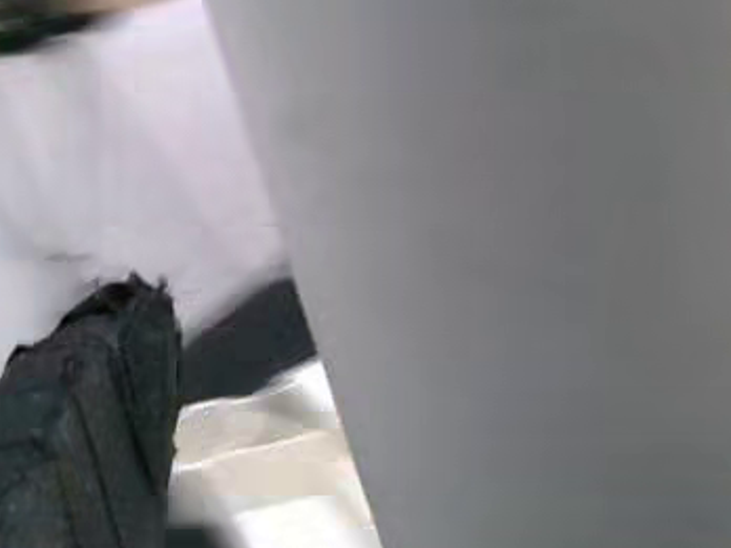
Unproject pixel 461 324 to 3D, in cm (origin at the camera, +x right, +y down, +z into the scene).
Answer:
(0.6, 0.3, 5.4)

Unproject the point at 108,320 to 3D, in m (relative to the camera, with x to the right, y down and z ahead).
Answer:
(-0.026, 0.005, 0.085)

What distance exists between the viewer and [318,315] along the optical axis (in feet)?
0.206

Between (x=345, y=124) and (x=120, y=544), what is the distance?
4.8 centimetres

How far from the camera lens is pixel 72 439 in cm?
7.2

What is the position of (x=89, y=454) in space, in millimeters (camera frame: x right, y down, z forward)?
(-24, 16, 75)

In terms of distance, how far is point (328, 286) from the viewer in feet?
0.196

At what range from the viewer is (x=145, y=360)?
90 mm

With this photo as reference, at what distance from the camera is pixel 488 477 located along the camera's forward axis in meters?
0.059

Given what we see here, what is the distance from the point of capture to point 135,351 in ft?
0.286

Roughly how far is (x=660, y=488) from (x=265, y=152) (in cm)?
3.4

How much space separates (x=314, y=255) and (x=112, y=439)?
34 millimetres

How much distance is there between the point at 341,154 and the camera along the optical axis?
0.053 metres

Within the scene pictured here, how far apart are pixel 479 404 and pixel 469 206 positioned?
14 millimetres

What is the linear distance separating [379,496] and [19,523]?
27 mm

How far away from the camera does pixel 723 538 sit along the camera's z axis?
0.058 metres

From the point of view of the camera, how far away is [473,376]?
0.182 feet
